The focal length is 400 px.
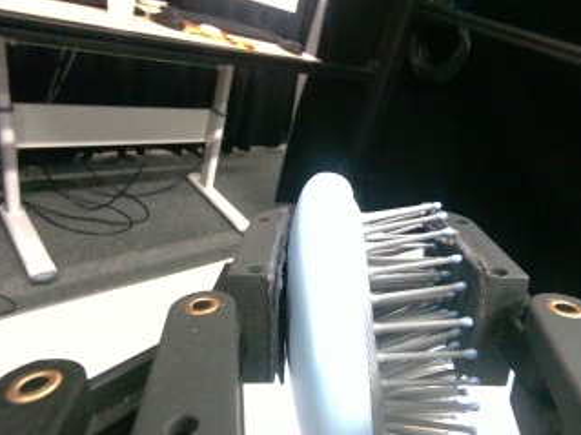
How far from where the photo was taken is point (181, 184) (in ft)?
6.147

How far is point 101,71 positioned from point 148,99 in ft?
0.635

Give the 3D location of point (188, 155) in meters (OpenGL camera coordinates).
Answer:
(-0.531, 0.326, -2.129)

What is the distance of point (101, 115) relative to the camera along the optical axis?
4.775 feet

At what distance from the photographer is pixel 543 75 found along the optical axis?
1064 mm

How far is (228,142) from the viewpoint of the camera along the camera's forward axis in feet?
7.387

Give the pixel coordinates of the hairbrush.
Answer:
(330, 317)

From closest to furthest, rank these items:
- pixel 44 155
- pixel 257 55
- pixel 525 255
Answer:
pixel 257 55
pixel 525 255
pixel 44 155

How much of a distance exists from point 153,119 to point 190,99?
0.194m

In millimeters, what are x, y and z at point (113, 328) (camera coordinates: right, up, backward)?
(-151, -95, -352)

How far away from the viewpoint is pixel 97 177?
1.751 metres

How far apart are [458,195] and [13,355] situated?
1.266m

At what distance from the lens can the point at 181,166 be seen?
2014 millimetres

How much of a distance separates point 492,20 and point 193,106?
1.183 meters

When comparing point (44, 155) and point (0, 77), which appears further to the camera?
point (44, 155)

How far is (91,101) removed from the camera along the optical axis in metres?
1.485

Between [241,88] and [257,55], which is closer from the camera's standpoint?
[257,55]

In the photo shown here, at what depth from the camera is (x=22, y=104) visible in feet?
4.248
